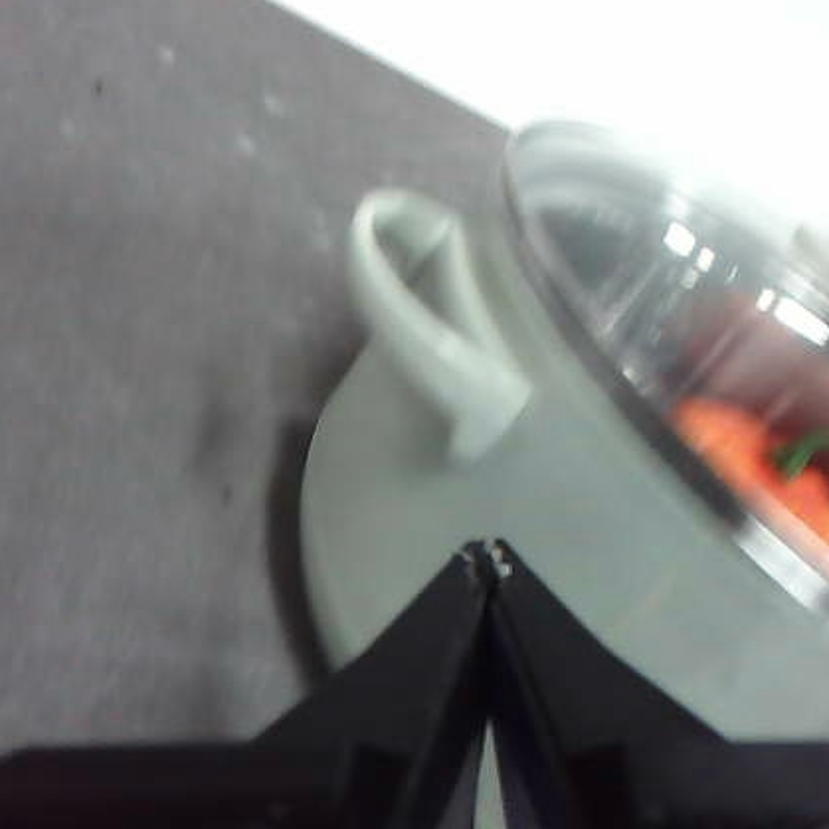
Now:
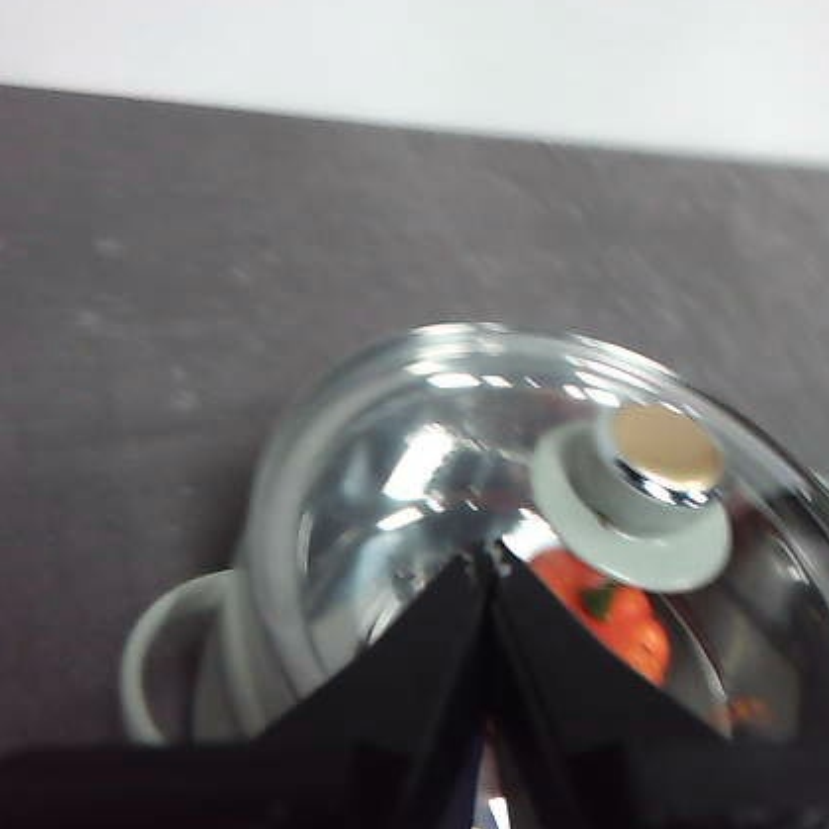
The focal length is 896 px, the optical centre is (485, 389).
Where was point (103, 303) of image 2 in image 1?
[261, 139]
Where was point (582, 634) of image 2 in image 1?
on the gripper
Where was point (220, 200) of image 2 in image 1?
[377, 120]
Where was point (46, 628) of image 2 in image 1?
[158, 344]
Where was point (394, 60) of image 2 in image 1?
[557, 77]
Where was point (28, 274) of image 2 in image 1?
[197, 89]
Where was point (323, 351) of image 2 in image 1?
hidden
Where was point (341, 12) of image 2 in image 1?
[528, 13]
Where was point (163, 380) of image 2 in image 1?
[305, 215]
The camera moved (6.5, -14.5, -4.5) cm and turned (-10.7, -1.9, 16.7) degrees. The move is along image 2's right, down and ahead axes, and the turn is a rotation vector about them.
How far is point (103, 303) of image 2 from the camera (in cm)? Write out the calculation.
In image 1: (261, 139)
Lens distortion: small
Without the rotation = (261, 139) rotated by (10.7, 1.9, -16.7) degrees = (188, 30)
Shift in y = 30 - 303 = -273 px
Pixels from centre = 30 - 389 = -359 px
Depth = (focal length * move down - pixels from centre * move ahead) / shift = (896 * (-14.5) - (-359) * (-4.5)) / (-273) = (-12992 - 1615.5) / (-273) = -14607.5 / (-273) = 53.5 cm
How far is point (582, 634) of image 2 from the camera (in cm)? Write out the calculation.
In image 1: it moves with the camera, so can't triangulate
Depth by eye: about 9.9 cm
